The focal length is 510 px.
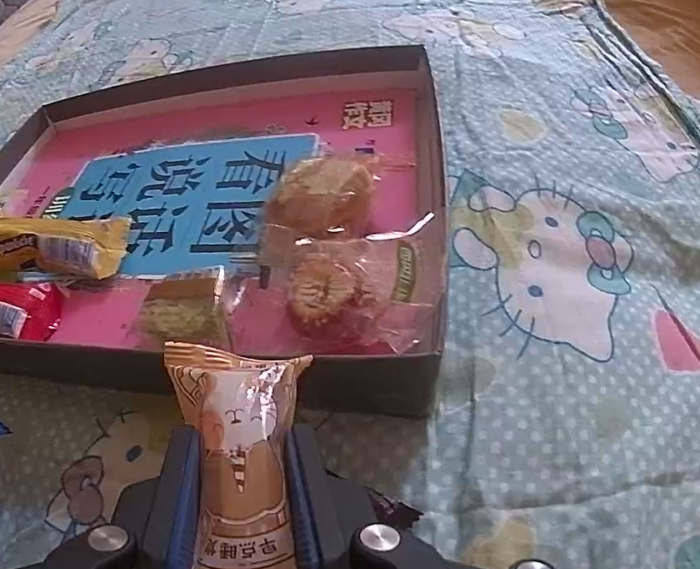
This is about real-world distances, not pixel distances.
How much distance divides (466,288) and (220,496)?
14.6 cm

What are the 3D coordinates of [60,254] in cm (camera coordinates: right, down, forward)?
(-14.5, -1.6, 22.9)

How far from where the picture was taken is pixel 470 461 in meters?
0.16

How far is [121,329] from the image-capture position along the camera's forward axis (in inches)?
8.57

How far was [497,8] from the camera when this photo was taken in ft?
1.32

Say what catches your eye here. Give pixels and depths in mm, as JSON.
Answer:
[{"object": "orange-and-white snack packet", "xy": [240, 476], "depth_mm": 109}, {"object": "Hello Kitty quilt", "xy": [627, 226], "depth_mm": 236}]

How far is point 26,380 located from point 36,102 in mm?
356

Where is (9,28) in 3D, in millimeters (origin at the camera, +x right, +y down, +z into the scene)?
(-524, -432, 618)

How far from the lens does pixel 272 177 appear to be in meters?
0.28

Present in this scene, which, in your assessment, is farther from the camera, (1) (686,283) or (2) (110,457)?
(1) (686,283)

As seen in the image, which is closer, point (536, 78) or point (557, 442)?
point (557, 442)

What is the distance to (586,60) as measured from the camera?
0.34 m

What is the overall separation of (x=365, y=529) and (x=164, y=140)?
0.31 metres

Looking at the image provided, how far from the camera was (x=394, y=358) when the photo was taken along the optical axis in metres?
0.16

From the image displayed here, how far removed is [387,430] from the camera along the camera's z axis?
0.18 metres

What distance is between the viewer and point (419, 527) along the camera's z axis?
0.499ft

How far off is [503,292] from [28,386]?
0.22 m

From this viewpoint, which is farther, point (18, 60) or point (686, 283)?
point (18, 60)
